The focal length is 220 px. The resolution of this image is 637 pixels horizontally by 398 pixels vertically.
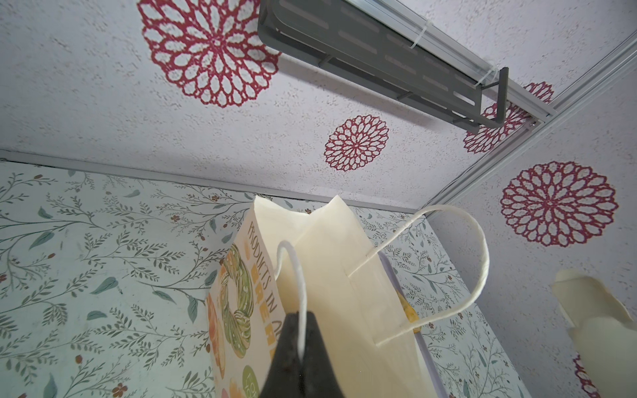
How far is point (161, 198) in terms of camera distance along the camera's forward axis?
458 mm

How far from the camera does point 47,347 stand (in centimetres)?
27.8

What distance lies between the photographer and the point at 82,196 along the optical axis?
0.399m

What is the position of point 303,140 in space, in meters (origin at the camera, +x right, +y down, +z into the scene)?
(0.008, -0.128, 0.538)

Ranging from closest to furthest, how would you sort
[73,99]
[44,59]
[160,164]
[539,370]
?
[44,59] → [73,99] → [160,164] → [539,370]

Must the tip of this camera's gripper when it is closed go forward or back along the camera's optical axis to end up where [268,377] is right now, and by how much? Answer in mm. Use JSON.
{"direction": "back", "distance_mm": 30}

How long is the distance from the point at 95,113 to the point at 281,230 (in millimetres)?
418

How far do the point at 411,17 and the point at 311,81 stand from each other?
18.5cm

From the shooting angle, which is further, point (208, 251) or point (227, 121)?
point (227, 121)

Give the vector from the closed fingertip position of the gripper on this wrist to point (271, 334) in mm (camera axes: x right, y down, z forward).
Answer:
(-20, 43, 69)

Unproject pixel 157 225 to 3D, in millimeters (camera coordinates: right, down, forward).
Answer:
(-269, 49, 422)

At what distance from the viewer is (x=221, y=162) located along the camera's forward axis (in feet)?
1.749

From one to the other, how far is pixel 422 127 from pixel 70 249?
0.756 m

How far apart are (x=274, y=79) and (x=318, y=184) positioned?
31.8 cm

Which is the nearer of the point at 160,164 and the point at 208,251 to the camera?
the point at 208,251

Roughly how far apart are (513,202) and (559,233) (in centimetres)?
11.9

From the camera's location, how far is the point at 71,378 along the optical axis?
0.271 metres

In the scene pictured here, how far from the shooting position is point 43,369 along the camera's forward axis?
0.266m

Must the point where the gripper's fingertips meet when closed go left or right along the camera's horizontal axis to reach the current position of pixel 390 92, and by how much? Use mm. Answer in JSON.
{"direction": "right", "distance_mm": 144}

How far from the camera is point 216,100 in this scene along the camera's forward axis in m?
0.425

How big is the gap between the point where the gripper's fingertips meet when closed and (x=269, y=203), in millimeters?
129

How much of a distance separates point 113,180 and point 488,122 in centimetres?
72.9

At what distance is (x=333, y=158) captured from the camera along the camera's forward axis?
1.972ft

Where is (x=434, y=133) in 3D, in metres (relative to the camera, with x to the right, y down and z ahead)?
(0.365, -0.163, 0.601)

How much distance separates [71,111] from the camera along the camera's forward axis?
386 millimetres

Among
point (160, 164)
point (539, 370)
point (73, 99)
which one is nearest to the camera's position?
point (73, 99)

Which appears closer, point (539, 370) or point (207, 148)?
point (207, 148)
